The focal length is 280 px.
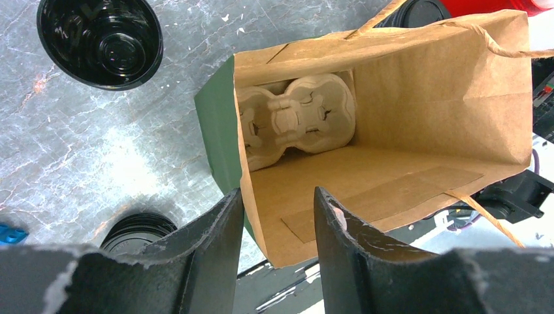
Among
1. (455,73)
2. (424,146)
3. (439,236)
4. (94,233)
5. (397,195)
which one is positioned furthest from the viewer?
(439,236)

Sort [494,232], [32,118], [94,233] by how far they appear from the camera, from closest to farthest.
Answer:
[32,118] → [94,233] → [494,232]

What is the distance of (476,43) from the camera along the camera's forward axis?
0.714 ft

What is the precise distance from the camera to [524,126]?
0.209 m

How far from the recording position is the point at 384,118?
13.70 inches

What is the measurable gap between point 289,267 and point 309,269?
3.7 centimetres

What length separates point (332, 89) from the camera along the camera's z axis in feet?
1.300

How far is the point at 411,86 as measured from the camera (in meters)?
0.292

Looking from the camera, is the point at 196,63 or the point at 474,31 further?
the point at 196,63

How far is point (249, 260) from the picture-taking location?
435mm

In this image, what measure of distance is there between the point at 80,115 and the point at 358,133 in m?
0.361

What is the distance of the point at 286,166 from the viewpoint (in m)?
0.362

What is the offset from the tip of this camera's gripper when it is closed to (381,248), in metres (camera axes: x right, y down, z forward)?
(0.027, 0.004, -0.079)

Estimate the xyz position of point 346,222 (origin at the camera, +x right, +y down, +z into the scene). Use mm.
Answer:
(22, 22, 94)

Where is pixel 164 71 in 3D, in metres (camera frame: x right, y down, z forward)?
(-0.148, -0.110, 0.358)

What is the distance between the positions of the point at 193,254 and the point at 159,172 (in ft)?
1.101

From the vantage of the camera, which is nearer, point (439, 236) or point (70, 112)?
point (70, 112)

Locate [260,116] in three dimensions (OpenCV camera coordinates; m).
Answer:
(-0.028, -0.055, 0.370)

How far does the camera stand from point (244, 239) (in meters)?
0.427

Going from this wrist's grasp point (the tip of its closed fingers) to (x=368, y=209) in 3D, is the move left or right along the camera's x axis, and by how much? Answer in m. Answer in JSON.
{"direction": "right", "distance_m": 0.061}

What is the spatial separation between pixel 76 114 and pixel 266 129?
0.228 metres

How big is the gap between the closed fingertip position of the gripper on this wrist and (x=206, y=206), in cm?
27.6

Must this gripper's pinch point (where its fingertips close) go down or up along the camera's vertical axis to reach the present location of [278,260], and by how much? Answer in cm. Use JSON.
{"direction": "down", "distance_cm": 3.6}

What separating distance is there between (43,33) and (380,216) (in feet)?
0.934

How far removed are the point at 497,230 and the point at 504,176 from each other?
58.0cm

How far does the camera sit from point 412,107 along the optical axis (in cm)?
29.9

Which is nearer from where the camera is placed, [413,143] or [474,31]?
[474,31]
